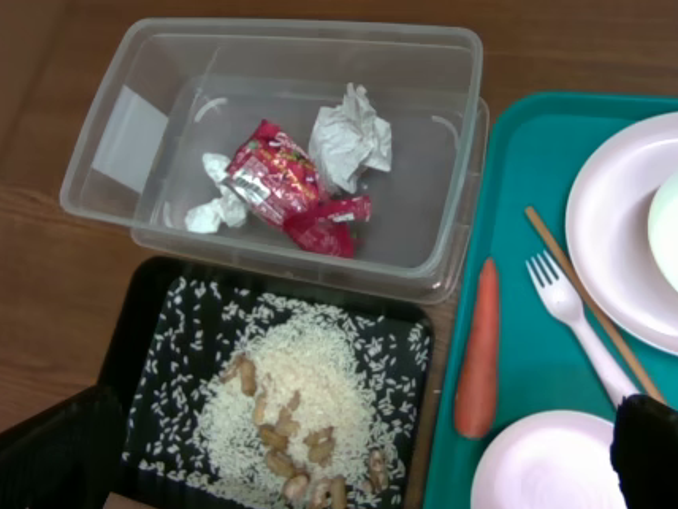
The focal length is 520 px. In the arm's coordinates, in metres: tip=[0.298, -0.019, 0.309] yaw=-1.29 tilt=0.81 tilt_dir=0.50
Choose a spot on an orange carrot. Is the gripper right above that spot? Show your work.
Orange carrot: pixel (476, 397)
Where the gripper would land: (460, 412)
Offset right in the image ≈ 0.011 m
Offset up in the image ≈ 0.010 m
Image right, in the arm's axes = (cos(yaw), sin(yaw)) = (cos(-1.29), sin(-1.29)) = (0.277, -0.961)
Image up, in the arm's axes = (-sin(yaw), cos(yaw)) = (0.961, 0.277)
Move = offset right * image right + offset up * image up = 0.011 * (0.277, -0.961) + 0.010 * (0.961, 0.277) = (0.013, -0.008) m
Target = tip + move = (0.298, -0.019) + (0.013, -0.008) = (0.311, -0.027) m
Distance to move = sqrt(0.013^2 + (-0.008)^2) = 0.015 m
Lined up (within 0.02 m)? 0.015 < 0.02, so yes
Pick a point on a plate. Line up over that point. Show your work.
Plate: pixel (631, 165)
Where the gripper would land: (460, 412)
Offset right in the image ≈ 0.139 m
Offset up in the image ≈ 0.182 m
Image right, in the arm's axes = (cos(yaw), sin(yaw)) = (cos(-1.29), sin(-1.29)) = (0.277, -0.961)
Image up, in the arm's axes = (-sin(yaw), cos(yaw)) = (0.961, 0.277)
Move = offset right * image right + offset up * image up = 0.139 * (0.277, -0.961) + 0.182 * (0.961, 0.277) = (0.213, -0.083) m
Target = tip + move = (0.298, -0.019) + (0.213, -0.083) = (0.511, -0.102) m
Distance to move = sqrt(0.213^2 + (-0.083)^2) = 0.229 m
Lined up to begin with (within 0.02 m)? 0.229 >= 0.02, so no
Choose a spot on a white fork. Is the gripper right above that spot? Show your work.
White fork: pixel (553, 287)
Where the gripper would land: (460, 412)
Offset right in the image ≈ 0.073 m
Offset up in the image ≈ 0.089 m
Image right, in the arm's axes = (cos(yaw), sin(yaw)) = (cos(-1.29), sin(-1.29)) = (0.277, -0.961)
Image up, in the arm's axes = (-sin(yaw), cos(yaw)) = (0.961, 0.277)
Move = offset right * image right + offset up * image up = 0.073 * (0.277, -0.961) + 0.089 * (0.961, 0.277) = (0.106, -0.045) m
Target = tip + move = (0.298, -0.019) + (0.106, -0.045) = (0.404, -0.064) m
Distance to move = sqrt(0.106^2 + (-0.045)^2) = 0.115 m
Lined up (within 0.02 m)? 0.115 >= 0.02, so no
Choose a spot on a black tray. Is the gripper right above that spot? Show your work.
Black tray: pixel (167, 493)
Where the gripper would land: (460, 412)
Offset right in the image ≈ -0.242 m
Offset up in the image ≈ -0.067 m
Image right, in the arm's axes = (cos(yaw), sin(yaw)) = (cos(-1.29), sin(-1.29)) = (0.277, -0.961)
Image up, in the arm's axes = (-sin(yaw), cos(yaw)) = (0.961, 0.277)
Move = offset right * image right + offset up * image up = -0.242 * (0.277, -0.961) + (-0.067) * (0.961, 0.277) = (-0.131, 0.214) m
Target = tip + move = (0.298, -0.019) + (-0.131, 0.214) = (0.167, 0.195) m
Distance to move = sqrt((-0.131)^2 + 0.214^2) = 0.251 m
Lined up (within 0.02 m)? 0.251 >= 0.02, so no
